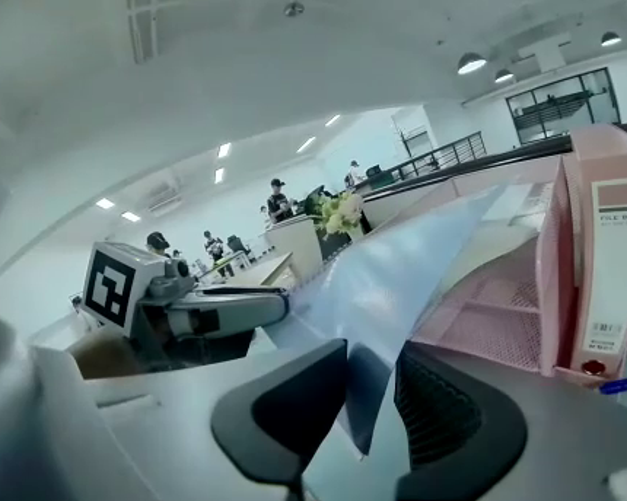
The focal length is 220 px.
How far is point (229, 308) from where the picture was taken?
195 millimetres

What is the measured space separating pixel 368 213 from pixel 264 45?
2759 mm

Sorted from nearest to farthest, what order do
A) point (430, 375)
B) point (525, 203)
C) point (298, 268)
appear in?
point (430, 375), point (525, 203), point (298, 268)

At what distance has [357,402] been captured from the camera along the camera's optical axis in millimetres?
102

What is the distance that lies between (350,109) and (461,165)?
9.864 feet

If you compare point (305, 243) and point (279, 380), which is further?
point (305, 243)

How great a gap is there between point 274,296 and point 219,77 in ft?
9.705

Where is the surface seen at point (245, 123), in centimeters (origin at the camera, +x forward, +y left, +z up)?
(243.2, 87.2, 148.3)

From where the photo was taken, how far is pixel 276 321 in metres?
0.209

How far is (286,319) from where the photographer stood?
0.652 feet

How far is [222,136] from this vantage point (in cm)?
236.3

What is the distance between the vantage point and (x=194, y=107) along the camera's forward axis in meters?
2.118

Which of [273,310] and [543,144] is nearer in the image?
[273,310]

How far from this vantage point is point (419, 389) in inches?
2.87

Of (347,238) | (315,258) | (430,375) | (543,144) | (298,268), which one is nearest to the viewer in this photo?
(430,375)

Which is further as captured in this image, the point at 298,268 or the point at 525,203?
the point at 298,268

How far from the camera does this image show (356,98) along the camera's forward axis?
292.8cm

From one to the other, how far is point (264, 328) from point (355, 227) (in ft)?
1.986

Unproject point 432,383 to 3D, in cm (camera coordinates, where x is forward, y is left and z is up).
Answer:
(6.6, -4.0, -5.0)

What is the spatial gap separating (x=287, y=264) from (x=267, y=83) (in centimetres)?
221.4

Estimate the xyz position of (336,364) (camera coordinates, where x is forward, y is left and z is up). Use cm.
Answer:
(9.4, -0.8, -5.1)

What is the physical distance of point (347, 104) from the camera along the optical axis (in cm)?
291.0
